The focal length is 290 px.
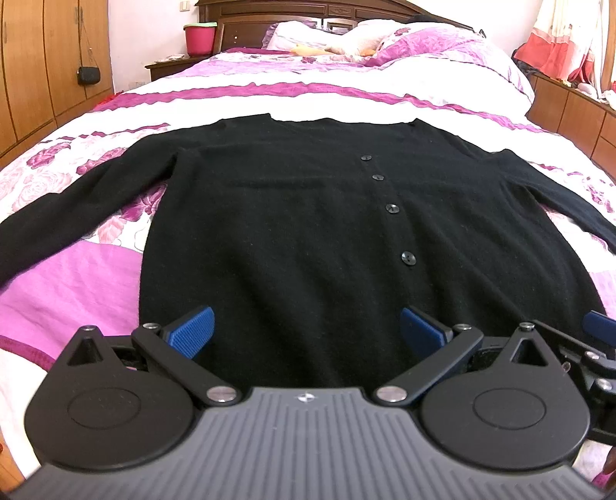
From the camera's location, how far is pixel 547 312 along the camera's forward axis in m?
0.177

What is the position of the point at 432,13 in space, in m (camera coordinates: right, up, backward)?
(0.965, 1.752, -1.526)

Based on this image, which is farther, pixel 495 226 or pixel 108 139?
pixel 108 139

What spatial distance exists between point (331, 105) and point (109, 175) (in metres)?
0.393

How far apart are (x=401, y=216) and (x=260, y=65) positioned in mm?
1252

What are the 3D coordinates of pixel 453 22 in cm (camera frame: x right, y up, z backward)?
(113.4, 170.0, -151.7)

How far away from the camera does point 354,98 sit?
53.2 cm

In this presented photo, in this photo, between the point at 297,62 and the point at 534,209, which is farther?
the point at 297,62

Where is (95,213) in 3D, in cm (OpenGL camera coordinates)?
(-20.2, 2.7, -22.1)

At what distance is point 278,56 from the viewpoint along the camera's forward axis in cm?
137.4

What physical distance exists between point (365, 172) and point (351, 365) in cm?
20.4

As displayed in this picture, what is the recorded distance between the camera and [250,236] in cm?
20.9

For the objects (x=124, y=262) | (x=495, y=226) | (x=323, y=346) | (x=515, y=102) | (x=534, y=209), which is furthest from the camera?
(x=515, y=102)

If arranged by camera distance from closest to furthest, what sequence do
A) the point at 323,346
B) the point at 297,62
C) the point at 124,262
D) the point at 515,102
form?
1. the point at 323,346
2. the point at 124,262
3. the point at 515,102
4. the point at 297,62

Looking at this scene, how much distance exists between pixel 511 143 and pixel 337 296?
51.8cm

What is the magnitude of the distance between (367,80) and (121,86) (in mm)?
2383

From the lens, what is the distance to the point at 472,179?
306mm

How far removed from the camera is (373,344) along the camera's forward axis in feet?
0.541

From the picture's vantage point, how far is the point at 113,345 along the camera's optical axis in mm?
77

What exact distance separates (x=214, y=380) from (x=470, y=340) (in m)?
0.079

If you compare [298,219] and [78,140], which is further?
[78,140]

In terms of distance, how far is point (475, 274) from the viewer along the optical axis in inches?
7.48

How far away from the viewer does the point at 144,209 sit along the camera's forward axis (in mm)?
233
